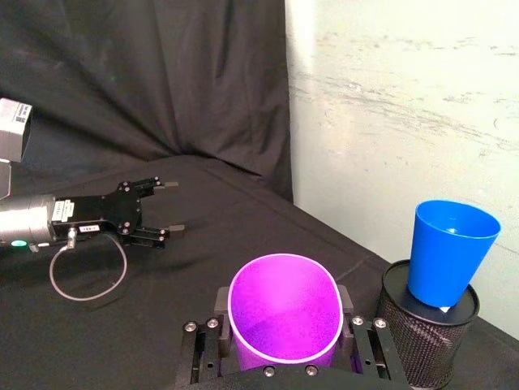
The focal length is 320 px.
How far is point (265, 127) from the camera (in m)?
0.854
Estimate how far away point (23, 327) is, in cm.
38.3
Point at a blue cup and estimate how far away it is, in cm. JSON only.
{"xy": [452, 223], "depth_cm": 29.4}
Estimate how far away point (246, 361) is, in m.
0.135
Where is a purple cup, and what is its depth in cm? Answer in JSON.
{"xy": [285, 306], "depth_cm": 16.9}
